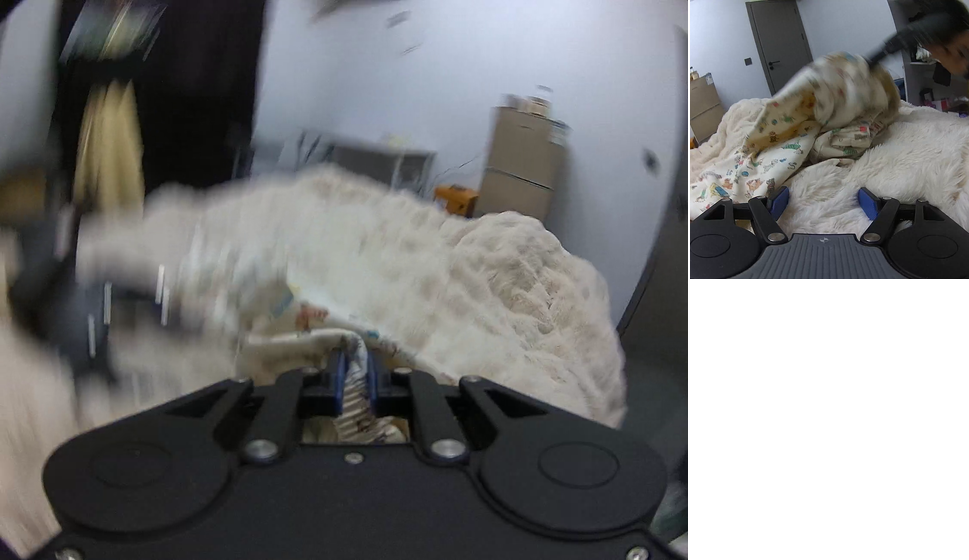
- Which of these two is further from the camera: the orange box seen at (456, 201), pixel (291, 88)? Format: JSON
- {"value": "pixel (291, 88)"}
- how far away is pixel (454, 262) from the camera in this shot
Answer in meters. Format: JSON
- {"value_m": 0.56}
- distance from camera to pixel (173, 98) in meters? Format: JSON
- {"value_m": 1.62}
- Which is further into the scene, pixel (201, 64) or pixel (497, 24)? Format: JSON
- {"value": "pixel (201, 64)"}
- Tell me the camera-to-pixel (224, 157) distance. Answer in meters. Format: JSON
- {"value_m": 2.06}
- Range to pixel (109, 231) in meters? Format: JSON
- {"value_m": 0.77}
